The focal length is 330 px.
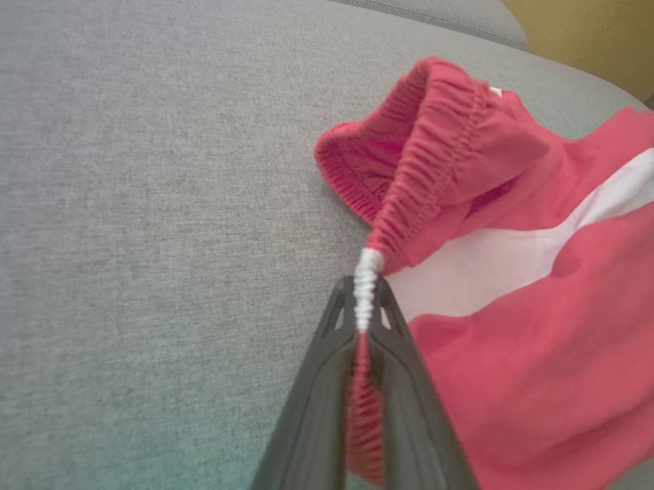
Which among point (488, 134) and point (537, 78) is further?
point (537, 78)

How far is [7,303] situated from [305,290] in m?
0.092

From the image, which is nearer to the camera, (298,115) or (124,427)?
(124,427)

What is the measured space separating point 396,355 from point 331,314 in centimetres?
2.1

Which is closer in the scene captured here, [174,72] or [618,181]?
[618,181]

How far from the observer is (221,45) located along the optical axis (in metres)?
0.205

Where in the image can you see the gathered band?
(367, 286)

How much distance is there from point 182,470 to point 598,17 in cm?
82.2

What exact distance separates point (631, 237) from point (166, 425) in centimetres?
19.3

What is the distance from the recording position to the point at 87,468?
0.090m

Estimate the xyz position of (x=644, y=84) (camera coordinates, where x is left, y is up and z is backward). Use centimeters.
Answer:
(-66.4, 34.2, -62.0)

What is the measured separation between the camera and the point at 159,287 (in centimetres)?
11.8

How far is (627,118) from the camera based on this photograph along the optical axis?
17.0 cm

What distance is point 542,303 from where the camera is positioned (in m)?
0.117

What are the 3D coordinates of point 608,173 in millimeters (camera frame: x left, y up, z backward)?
(-136, 35, -147)

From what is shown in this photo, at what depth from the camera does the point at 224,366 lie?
11.0 centimetres

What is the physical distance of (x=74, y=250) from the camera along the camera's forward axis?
0.118 m

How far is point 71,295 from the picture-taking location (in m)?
0.111
